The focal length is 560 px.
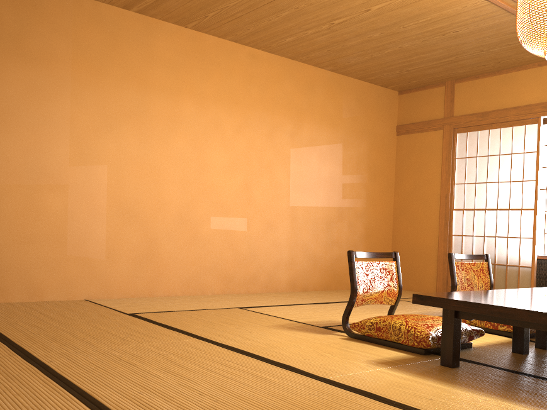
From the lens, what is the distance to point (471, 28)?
16.4ft

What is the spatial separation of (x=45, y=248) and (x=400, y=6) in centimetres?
344

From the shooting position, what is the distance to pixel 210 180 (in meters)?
5.39

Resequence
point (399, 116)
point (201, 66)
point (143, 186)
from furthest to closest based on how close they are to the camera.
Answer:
point (399, 116)
point (201, 66)
point (143, 186)

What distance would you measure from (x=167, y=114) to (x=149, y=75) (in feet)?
1.21

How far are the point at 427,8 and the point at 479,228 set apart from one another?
6.04 meters

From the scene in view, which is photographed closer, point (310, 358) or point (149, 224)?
point (310, 358)

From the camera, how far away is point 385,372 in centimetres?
262

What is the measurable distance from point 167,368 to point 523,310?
1585 mm

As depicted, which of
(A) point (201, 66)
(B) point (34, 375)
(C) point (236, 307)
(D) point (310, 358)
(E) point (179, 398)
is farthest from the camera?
(A) point (201, 66)

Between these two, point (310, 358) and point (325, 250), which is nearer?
point (310, 358)

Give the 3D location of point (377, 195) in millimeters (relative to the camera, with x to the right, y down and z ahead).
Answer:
(1280, -111, 6933)

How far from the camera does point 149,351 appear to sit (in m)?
2.81

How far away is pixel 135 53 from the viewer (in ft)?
16.1

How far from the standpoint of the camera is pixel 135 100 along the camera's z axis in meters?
4.90

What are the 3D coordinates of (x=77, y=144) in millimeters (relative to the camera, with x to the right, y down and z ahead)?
(-1614, -494, 4565)

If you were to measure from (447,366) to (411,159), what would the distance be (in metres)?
4.47

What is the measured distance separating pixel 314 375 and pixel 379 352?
0.71 m

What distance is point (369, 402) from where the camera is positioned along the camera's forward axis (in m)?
2.13

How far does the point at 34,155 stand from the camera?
4351mm

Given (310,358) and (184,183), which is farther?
(184,183)

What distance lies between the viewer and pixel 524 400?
228 cm

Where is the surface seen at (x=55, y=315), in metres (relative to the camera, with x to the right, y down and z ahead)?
(-1.48, 0.75, 3.71)
